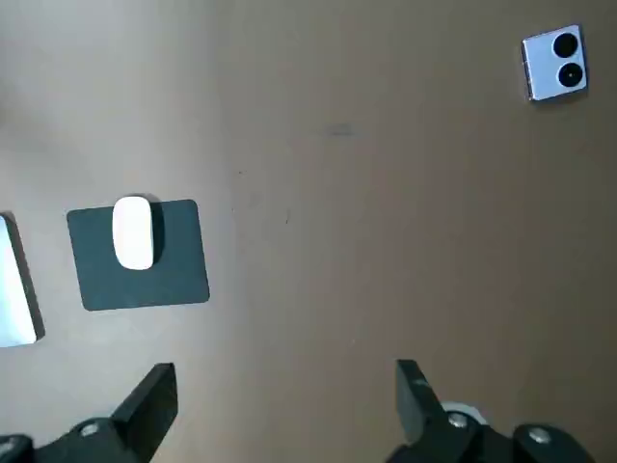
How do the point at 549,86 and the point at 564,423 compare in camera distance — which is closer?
the point at 549,86

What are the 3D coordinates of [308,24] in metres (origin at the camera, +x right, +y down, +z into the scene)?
(-0.003, -0.299, 0.532)

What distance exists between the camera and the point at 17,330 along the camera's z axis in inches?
23.81

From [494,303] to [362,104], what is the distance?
36.5cm

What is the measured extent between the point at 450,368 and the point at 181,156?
53.7 centimetres

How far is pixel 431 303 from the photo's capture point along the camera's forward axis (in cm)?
58.1

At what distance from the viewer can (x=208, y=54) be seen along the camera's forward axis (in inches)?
21.32

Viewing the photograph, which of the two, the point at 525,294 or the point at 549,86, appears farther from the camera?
the point at 525,294

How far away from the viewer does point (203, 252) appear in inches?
22.93

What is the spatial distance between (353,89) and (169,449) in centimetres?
65.9

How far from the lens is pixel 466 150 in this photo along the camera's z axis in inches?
21.58

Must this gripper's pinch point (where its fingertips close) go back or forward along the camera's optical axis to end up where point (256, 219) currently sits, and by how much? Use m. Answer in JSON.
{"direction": "forward", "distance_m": 0.417}

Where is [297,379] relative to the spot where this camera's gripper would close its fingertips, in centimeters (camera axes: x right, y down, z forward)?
(-1.2, 18.4, 45.1)

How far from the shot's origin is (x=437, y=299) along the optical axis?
22.84 inches

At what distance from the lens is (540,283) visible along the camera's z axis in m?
0.57

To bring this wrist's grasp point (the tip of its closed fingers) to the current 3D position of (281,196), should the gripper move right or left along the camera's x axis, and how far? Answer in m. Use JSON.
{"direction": "left", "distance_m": 0.033}

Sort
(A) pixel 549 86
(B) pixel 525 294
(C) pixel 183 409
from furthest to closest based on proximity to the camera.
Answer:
(C) pixel 183 409
(B) pixel 525 294
(A) pixel 549 86

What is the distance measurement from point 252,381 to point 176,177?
34.7cm

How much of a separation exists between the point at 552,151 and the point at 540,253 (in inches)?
5.97

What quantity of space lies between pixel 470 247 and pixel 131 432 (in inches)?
21.65

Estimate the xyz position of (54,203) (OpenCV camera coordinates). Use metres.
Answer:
(-0.400, -0.047, 0.580)

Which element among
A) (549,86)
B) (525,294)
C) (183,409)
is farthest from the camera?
(183,409)

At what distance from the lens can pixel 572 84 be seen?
0.53m

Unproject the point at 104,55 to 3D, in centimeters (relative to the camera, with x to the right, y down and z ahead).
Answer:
(-30.3, -26.2, 54.6)

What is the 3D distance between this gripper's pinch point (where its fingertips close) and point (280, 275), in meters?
0.43

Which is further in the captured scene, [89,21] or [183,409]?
[183,409]

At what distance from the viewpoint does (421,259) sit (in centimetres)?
57.2
